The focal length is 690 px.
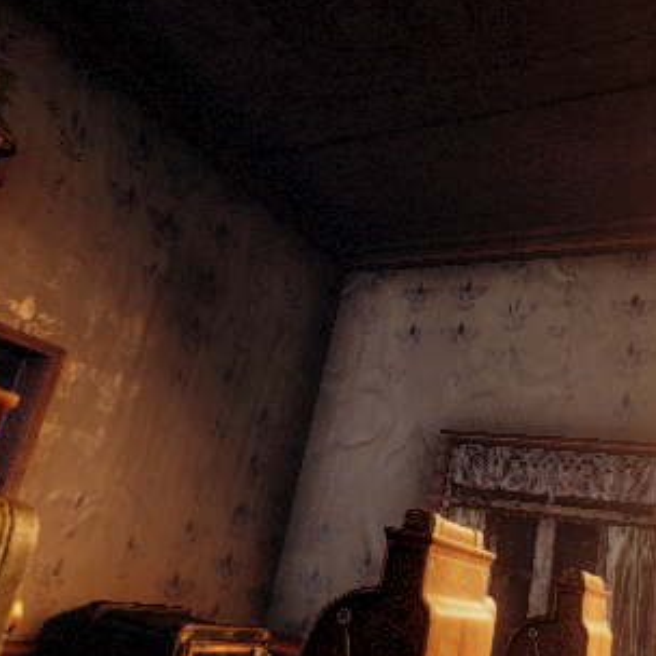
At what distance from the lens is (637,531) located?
142 inches

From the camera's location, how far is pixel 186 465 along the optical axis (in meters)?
4.34

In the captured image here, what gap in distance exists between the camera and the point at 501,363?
180 inches

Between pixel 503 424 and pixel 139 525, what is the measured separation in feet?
7.52

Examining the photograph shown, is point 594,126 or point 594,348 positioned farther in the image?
point 594,348

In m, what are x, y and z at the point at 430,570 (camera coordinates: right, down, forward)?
(0.20, 0.48, 1.31)

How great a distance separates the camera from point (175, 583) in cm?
424

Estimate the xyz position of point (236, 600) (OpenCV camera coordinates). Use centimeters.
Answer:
(-59, 183, 463)

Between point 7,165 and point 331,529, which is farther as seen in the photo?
point 331,529

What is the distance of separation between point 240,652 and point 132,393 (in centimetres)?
153

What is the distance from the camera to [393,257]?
5.38m

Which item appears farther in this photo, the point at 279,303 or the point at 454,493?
the point at 279,303

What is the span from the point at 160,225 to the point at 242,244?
671 mm

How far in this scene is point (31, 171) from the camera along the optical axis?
366 cm

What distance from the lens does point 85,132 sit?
390 centimetres

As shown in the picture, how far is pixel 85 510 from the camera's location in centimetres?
380

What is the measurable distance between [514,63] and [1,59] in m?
2.44

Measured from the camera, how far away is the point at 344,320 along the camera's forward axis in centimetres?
553

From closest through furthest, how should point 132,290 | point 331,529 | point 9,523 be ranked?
1. point 9,523
2. point 132,290
3. point 331,529

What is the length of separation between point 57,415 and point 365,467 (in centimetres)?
208

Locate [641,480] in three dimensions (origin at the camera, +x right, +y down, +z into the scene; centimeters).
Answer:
(179, 87, 368)

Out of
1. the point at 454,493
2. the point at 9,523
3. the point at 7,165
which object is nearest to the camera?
the point at 9,523

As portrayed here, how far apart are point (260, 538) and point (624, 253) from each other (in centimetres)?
315
